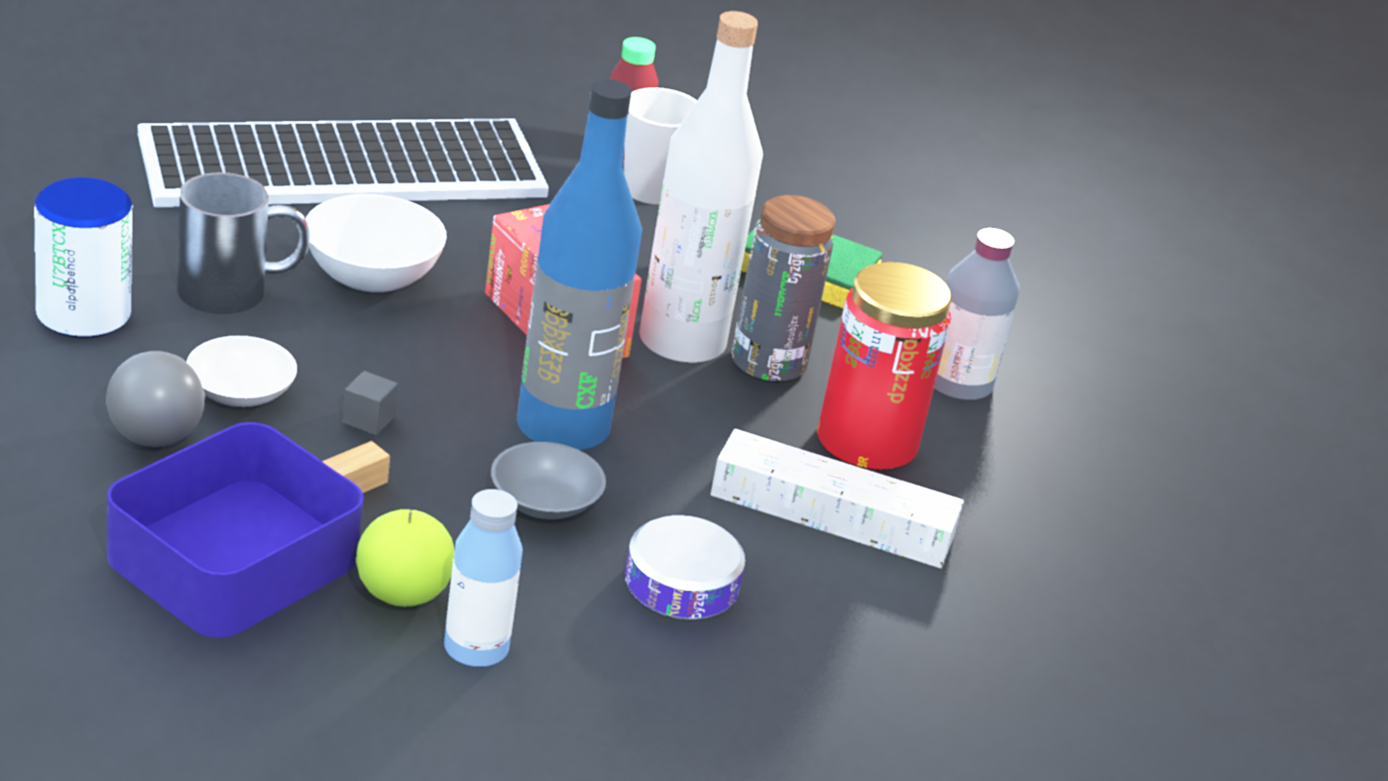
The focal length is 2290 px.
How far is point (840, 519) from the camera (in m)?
1.758
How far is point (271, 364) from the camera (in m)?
1.825
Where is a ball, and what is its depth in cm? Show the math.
Location: (155, 398)
Edges: (106, 398), (203, 398)
Size in the image = 203 − 106 = 97 px
True size ≈ 7.0 cm
Distance = focal length × true size / size in the image = 2290 × 7.0 / 97 = 165.3 cm
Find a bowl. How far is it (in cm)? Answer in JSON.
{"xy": [243, 370], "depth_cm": 182.3}
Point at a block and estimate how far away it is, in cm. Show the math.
Location: (370, 402)
Edges: (360, 428), (379, 377)
Size in the image = √((379 − 360)² + (428 − 377)²) = 54 px
True size ≈ 4.2 cm
Distance = focal length × true size / size in the image = 2290 × 4.2 / 54 = 178.1 cm
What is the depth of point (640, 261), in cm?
206.0
